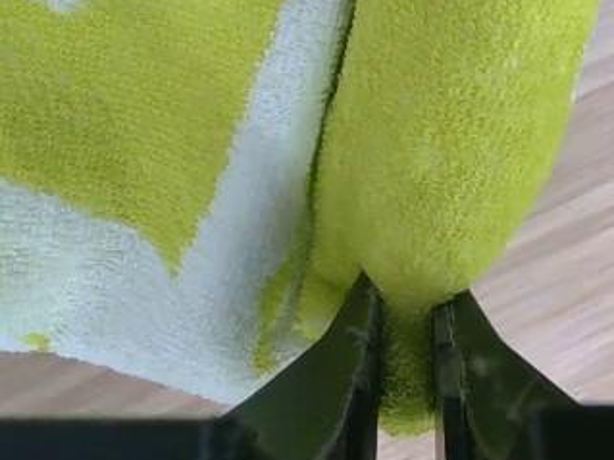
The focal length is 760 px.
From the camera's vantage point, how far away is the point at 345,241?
130mm

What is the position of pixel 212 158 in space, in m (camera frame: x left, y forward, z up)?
(0.016, 0.135, 0.012)

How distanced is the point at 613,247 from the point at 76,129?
4.66 inches

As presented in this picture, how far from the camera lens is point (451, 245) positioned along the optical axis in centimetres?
11.7

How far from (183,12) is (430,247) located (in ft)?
0.184

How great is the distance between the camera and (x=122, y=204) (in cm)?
14.0

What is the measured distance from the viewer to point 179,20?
12.8 centimetres

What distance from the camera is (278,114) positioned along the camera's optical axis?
0.130m

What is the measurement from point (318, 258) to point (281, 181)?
0.016m

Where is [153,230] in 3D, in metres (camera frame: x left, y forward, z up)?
(0.027, 0.141, 0.000)

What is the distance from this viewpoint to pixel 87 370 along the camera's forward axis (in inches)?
7.09

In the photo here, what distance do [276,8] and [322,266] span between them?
4.5cm

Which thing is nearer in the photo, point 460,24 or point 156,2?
point 460,24

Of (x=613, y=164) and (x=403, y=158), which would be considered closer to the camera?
(x=403, y=158)

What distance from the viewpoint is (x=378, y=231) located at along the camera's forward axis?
0.120 meters

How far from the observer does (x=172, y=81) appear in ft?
0.433

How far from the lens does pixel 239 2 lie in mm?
127

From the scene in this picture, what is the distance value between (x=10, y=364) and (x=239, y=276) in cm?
6.8

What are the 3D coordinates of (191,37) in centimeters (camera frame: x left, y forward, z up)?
(1.9, 12.9, 3.2)

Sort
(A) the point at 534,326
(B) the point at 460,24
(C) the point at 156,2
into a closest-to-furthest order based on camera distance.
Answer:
1. (B) the point at 460,24
2. (C) the point at 156,2
3. (A) the point at 534,326

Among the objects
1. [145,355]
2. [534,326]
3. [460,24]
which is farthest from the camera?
[534,326]

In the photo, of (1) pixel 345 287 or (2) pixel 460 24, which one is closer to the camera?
(2) pixel 460 24
